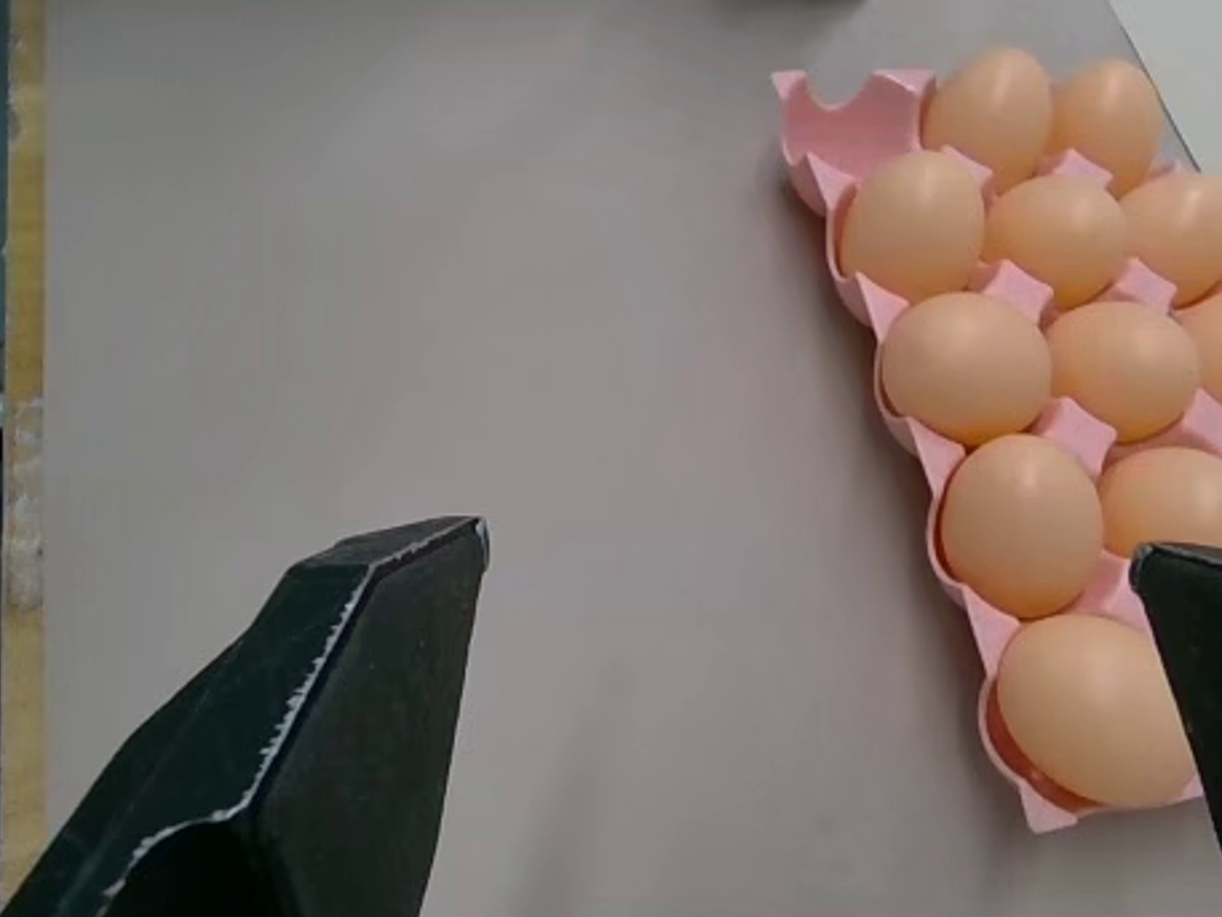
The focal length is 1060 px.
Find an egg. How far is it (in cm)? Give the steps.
Location: (1017, 522)
Endpoints: (985, 598), (1060, 447)
Span in the image = √((1060 - 985)² + (598 - 447)²) = 169 px
True span ≈ 4.0 cm
Depth = focal length × true span / span in the image = 1060 × 4.0 / 169 = 25.1 cm
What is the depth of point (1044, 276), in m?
0.30
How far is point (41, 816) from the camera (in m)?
0.21
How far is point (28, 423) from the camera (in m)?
0.25
